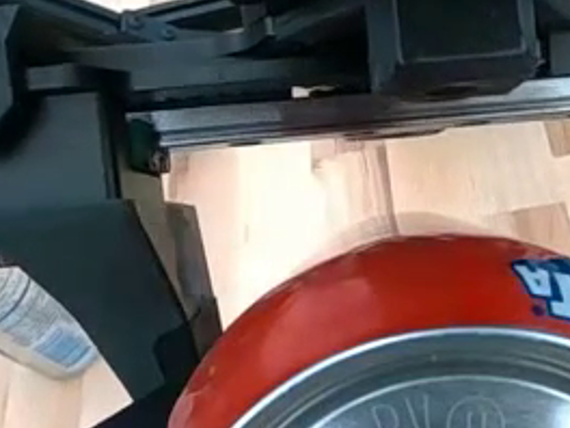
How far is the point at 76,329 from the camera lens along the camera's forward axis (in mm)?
375

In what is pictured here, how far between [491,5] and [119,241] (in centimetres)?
6.0

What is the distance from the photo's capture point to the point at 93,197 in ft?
0.33

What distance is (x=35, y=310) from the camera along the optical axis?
350mm

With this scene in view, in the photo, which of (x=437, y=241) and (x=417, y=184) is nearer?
(x=437, y=241)

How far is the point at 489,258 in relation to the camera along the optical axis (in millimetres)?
75

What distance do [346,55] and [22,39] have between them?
4.5cm

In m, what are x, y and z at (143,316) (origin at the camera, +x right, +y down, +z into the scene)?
(-0.021, 0.016, 0.110)

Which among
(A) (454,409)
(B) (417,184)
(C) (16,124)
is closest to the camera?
(A) (454,409)

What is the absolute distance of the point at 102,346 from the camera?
11.1 centimetres

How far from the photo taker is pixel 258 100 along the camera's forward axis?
0.370 ft

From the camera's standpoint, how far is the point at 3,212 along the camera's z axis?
0.331 feet

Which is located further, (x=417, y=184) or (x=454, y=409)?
(x=417, y=184)

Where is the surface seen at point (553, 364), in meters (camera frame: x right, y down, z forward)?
(0.025, 0.014, 0.061)

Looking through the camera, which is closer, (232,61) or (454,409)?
(454,409)

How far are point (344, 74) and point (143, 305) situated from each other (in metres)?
0.05

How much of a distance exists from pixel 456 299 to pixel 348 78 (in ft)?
0.17

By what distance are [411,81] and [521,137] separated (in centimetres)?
32.4

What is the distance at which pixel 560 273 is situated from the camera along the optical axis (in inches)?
2.86

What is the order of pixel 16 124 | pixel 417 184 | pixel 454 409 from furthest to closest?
pixel 417 184 > pixel 16 124 > pixel 454 409

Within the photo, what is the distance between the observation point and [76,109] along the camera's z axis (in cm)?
10.0

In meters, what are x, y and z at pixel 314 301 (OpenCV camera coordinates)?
(0.003, 0.009, 0.075)

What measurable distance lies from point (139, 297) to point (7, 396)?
337 mm
